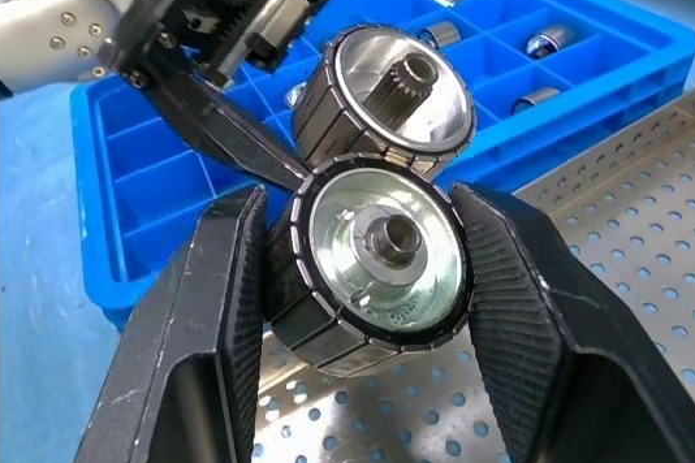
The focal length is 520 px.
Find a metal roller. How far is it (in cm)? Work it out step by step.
Pixel: (368, 280)
Opposite edges: (367, 156), (367, 372)
Size in pixels = 372 - 156 = 216 px
Real size: about 3.7 cm
Distance from the camera = focal length * real size / size in pixels = 520 * 3.7 / 216 = 8.9 cm
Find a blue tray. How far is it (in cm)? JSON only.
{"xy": [146, 186], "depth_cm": 30.5}
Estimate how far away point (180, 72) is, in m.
0.138
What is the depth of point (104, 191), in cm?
28.6
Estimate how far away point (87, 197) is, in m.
0.275
